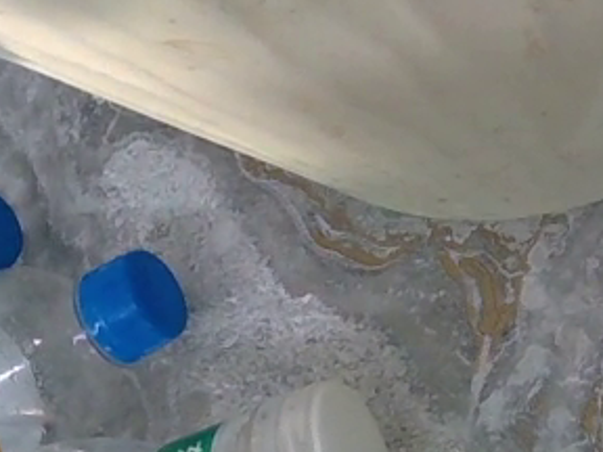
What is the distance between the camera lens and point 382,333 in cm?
23.5

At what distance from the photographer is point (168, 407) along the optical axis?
269 mm

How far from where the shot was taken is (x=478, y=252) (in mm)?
225

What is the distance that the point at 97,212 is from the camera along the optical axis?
0.308 meters

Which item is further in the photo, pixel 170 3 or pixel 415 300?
pixel 415 300

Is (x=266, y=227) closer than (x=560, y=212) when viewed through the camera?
No

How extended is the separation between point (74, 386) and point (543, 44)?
0.609 ft

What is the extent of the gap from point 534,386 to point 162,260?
119mm

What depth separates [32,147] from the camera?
0.335m

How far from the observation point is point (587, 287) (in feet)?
0.677

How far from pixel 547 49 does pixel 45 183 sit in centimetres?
24.8

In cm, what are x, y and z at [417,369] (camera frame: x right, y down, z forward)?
(3.2, 3.9, 22.7)

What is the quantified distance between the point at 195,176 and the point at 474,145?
0.494ft

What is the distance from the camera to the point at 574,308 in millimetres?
207

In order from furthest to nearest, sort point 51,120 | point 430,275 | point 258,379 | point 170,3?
1. point 51,120
2. point 258,379
3. point 430,275
4. point 170,3

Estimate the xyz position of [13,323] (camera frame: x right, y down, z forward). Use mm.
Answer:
(-81, 27, 248)

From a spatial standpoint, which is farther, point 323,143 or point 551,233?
point 551,233

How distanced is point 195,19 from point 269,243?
0.168 meters

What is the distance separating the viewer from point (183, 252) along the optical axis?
28.1 cm

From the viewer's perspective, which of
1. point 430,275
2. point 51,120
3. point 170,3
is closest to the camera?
point 170,3

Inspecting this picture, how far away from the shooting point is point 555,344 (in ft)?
0.681

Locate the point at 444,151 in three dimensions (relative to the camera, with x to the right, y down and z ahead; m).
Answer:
(0.028, -0.014, 0.154)
